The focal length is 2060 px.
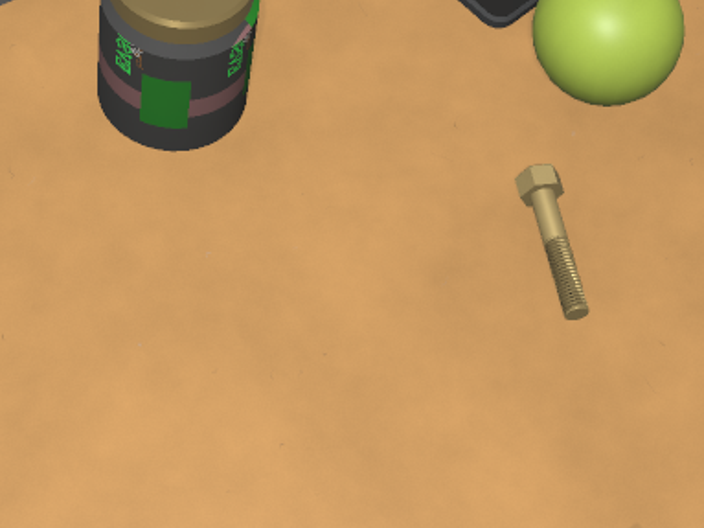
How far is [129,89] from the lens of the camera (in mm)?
908

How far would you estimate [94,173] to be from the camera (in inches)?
36.79

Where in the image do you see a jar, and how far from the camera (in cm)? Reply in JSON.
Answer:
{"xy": [177, 32], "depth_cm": 86.8}

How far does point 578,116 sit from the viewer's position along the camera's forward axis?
3.233 ft

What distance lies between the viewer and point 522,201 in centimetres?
94.9

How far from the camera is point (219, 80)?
902mm

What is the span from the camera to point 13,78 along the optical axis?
956 millimetres
